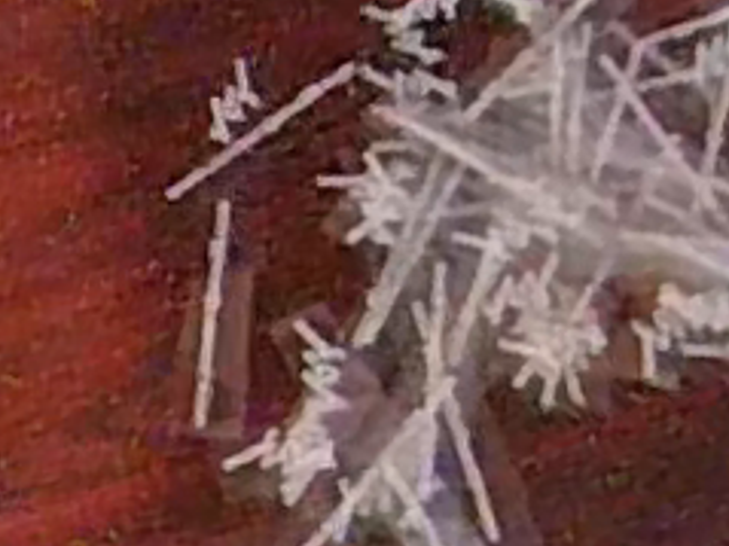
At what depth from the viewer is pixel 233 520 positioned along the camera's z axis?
362 mm

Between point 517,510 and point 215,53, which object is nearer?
point 517,510

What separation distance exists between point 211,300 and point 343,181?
4.3cm

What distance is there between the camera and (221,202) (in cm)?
39.8

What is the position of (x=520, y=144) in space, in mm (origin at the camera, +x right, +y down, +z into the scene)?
(36, -30, 408)

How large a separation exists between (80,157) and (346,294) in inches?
2.78

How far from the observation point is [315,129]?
0.409m

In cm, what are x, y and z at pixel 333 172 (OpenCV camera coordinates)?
(-0.7, -2.3, 40.3)

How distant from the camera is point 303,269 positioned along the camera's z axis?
1.281ft

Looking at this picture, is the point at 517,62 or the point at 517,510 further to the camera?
the point at 517,62

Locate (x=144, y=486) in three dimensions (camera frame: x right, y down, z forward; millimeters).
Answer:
(-46, 45, 365)

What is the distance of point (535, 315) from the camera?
38.7cm

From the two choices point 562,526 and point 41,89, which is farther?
point 41,89

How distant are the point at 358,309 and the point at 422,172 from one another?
0.127 ft

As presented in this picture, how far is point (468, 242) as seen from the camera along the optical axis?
39.4 cm

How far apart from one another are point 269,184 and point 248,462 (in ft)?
0.225

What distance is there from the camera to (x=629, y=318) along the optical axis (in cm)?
38.8

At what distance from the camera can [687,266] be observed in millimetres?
395

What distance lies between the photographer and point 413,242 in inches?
15.50

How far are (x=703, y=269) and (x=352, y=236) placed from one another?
0.260 ft

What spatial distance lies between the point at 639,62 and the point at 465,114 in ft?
0.147
